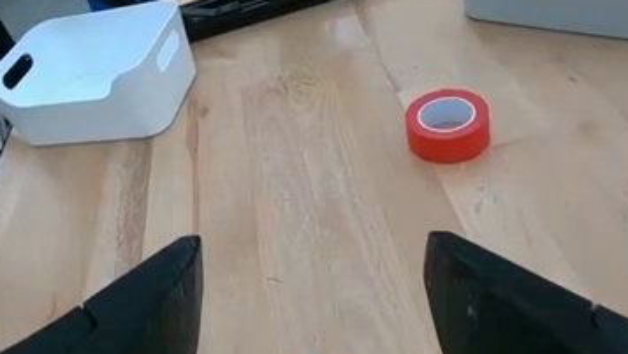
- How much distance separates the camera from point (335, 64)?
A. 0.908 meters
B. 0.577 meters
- B
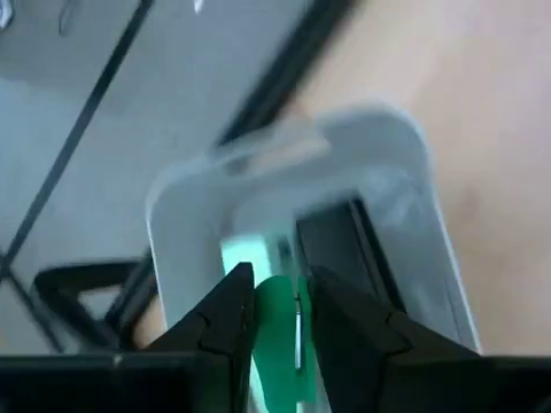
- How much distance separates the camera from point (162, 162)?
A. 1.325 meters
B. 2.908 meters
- A
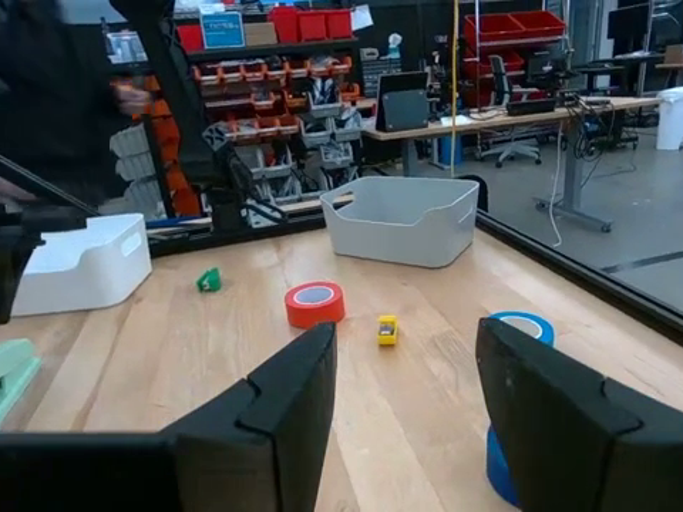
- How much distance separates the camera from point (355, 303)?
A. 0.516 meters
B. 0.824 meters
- A
